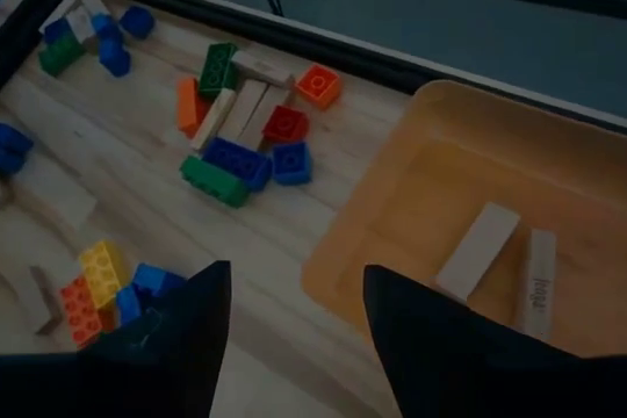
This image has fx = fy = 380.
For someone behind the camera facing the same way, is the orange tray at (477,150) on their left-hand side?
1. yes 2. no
2.
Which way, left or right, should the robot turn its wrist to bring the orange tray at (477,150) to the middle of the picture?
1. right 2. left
1.
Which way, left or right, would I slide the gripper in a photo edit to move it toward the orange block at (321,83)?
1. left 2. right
2.
